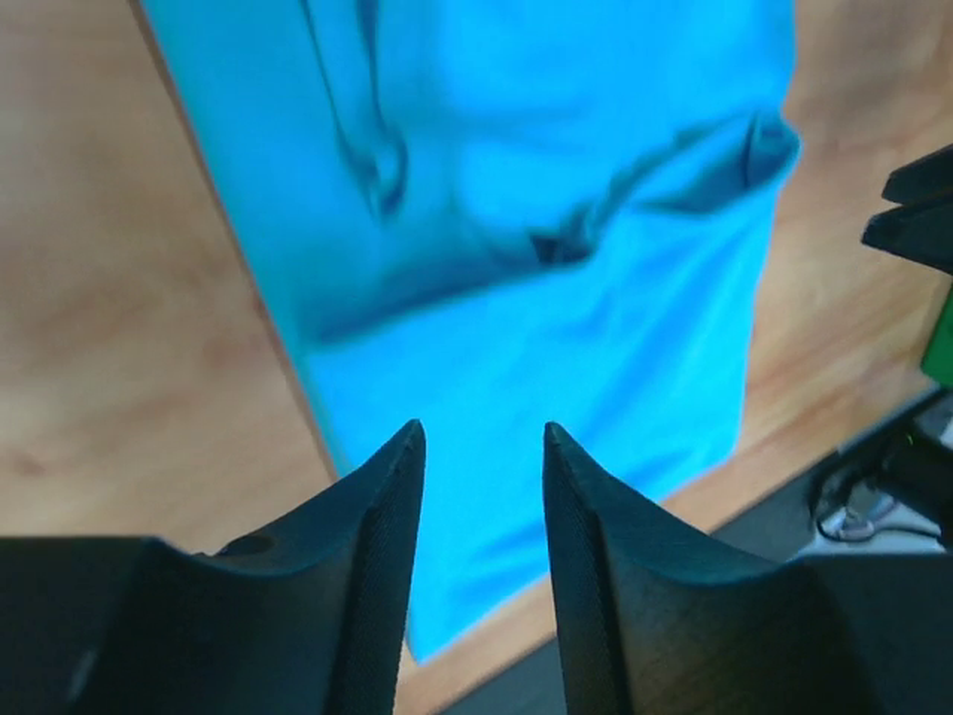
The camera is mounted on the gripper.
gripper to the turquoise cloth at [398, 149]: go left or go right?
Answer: left
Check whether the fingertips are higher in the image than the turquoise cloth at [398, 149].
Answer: no
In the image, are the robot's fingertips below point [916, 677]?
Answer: no
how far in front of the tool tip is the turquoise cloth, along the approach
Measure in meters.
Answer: around 0.065 m
